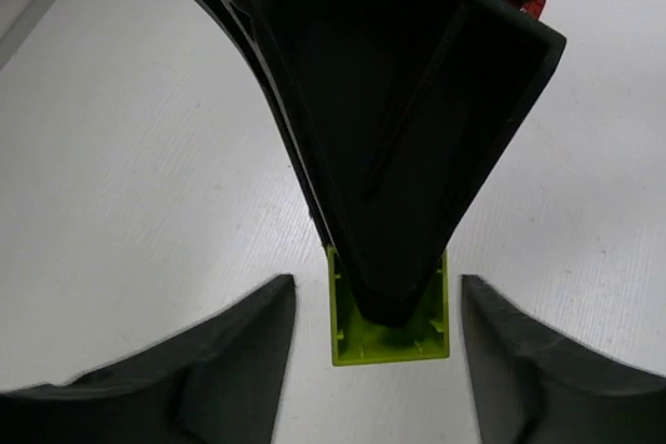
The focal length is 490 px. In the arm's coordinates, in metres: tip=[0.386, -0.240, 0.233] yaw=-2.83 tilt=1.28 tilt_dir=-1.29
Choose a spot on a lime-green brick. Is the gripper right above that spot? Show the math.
Lime-green brick: at (361, 342)
Going straight down, the gripper lands at: (374, 284)
Gap right in the picture ≈ -0.004 m
Gap up in the picture ≈ -0.020 m
Picture right, in the arm's axes = (cos(yaw), sin(yaw)) = (cos(-2.83), sin(-2.83)) = (-0.952, -0.307)
Picture up, in the arm's axes = (-sin(yaw), cos(yaw)) = (0.307, -0.952)
Move = gap right × picture right + gap up × picture up = -0.004 × (-0.952, -0.307) + (-0.020) × (0.307, -0.952) = (-0.002, 0.020) m
Goal = tip + move = (0.386, -0.240) + (-0.002, 0.020) = (0.384, -0.220) m
Length of the move = √((-0.002)² + 0.020²) = 0.02010 m
Lined up (within 0.02 m)? 0.02010 ≥ 0.02, so no
